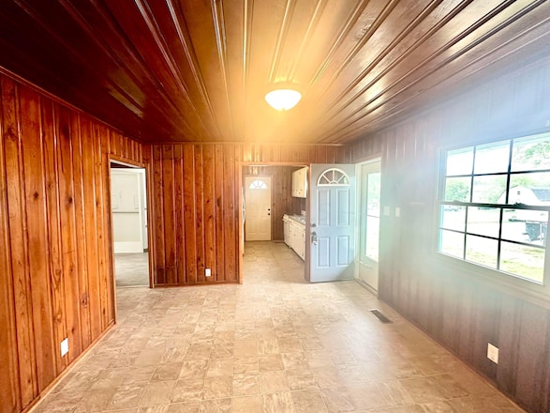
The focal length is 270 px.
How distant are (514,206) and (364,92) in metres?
1.46

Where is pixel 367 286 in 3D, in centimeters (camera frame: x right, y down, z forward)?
(150, 130, 434)

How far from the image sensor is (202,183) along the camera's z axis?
4402mm

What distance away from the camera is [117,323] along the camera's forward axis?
317 centimetres

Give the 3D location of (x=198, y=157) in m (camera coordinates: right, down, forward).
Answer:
(-1.27, -0.80, 4.38)

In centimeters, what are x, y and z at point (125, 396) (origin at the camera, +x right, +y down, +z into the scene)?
(-116, 146, 201)

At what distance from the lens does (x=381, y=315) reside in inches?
133

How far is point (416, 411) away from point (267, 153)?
12.1 ft

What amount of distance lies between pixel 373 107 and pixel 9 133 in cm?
297

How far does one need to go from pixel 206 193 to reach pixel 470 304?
3.68 meters

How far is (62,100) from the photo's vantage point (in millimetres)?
2285

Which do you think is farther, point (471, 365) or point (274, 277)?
point (274, 277)

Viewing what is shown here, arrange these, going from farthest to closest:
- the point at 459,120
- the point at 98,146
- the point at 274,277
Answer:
1. the point at 274,277
2. the point at 98,146
3. the point at 459,120

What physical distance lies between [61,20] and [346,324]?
3.48m

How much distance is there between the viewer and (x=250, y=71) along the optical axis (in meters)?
1.92

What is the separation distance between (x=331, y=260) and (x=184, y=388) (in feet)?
10.1

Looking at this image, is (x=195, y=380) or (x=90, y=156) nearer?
(x=195, y=380)

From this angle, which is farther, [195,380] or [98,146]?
[98,146]

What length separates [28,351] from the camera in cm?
187

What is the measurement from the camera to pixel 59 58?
5.38 feet

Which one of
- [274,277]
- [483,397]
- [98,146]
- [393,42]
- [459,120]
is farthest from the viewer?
[274,277]

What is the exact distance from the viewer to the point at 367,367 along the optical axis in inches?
93.1

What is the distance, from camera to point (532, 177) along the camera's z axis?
1946 mm
